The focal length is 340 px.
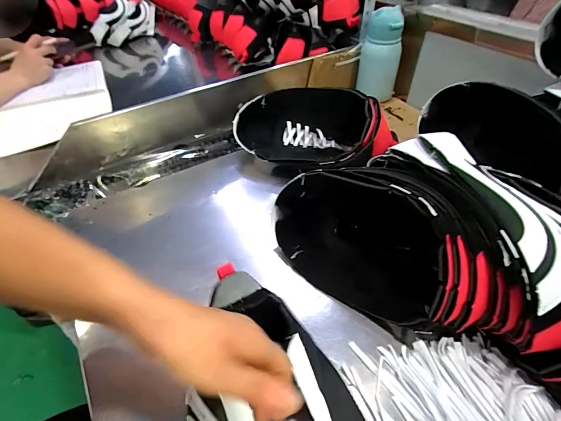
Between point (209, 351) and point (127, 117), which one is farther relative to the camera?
point (127, 117)

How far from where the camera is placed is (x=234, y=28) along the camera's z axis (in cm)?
91.8

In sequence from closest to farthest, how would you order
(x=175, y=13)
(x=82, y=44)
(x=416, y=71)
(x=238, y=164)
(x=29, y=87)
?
(x=238, y=164) < (x=416, y=71) < (x=29, y=87) < (x=82, y=44) < (x=175, y=13)

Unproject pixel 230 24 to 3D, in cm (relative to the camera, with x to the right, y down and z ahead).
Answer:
(-13.7, -51.2, 92.6)

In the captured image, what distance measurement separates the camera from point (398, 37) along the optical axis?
2.208 feet

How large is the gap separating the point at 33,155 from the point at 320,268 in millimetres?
764

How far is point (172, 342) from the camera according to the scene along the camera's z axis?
0.712 ft

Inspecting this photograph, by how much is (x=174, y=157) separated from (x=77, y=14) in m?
0.93

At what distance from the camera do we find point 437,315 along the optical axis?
31.5 centimetres

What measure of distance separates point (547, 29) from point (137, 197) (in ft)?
2.02

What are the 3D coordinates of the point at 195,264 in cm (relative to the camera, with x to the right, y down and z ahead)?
(-12.3, 7.9, 48.8)

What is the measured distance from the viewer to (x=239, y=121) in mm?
610

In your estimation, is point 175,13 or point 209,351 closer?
point 209,351

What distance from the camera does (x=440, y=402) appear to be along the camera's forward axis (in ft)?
1.01

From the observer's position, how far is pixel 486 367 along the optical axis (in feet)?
1.05

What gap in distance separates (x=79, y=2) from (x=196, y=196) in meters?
1.04

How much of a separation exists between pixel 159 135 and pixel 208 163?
107 mm

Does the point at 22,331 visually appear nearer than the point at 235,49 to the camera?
No

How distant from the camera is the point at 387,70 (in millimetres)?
719

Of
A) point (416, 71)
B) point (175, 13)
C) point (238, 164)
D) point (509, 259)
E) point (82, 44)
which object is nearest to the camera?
point (509, 259)

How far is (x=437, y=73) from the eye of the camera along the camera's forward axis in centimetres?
68.7

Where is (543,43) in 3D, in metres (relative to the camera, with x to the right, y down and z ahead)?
(0.331, -0.211, 0.424)

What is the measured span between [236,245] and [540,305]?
36.8 cm
